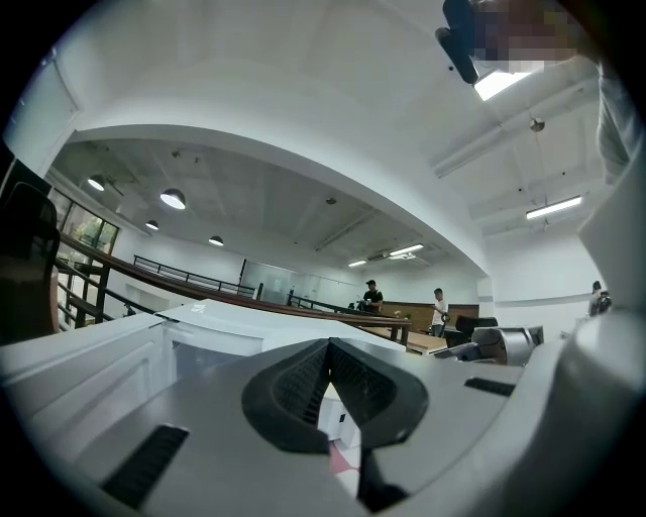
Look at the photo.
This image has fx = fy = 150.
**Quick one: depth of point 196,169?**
about 8.5 feet

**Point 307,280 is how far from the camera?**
about 19.2 feet

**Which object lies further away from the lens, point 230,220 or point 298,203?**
point 230,220

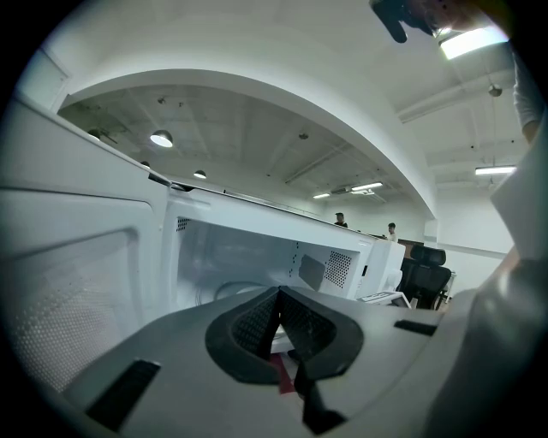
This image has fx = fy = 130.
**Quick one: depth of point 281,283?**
about 1.3 feet

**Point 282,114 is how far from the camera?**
about 7.8 feet

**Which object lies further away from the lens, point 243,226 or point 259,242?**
point 259,242

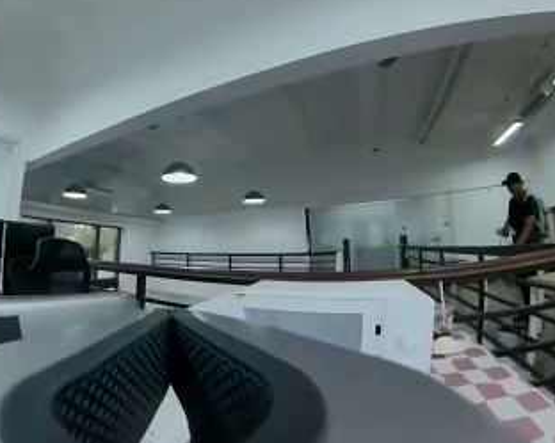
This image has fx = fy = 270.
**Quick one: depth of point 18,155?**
about 6.9 feet

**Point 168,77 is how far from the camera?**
about 5.5 feet

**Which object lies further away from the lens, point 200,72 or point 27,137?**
point 27,137

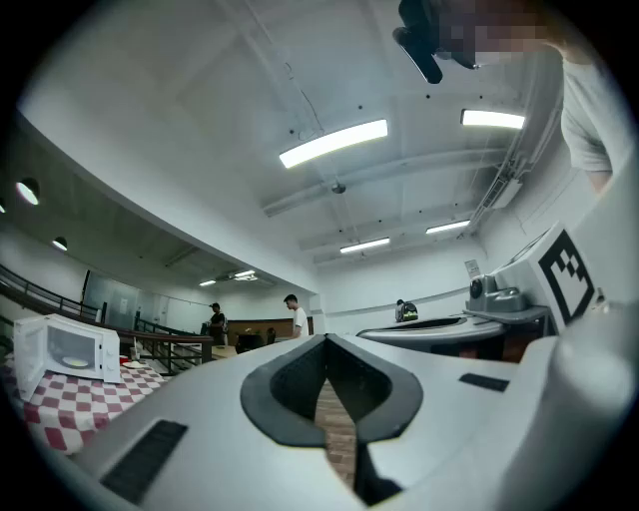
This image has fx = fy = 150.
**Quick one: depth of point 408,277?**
about 13.7 feet

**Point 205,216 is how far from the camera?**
about 5.5 feet

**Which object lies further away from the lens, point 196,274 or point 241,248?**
point 196,274

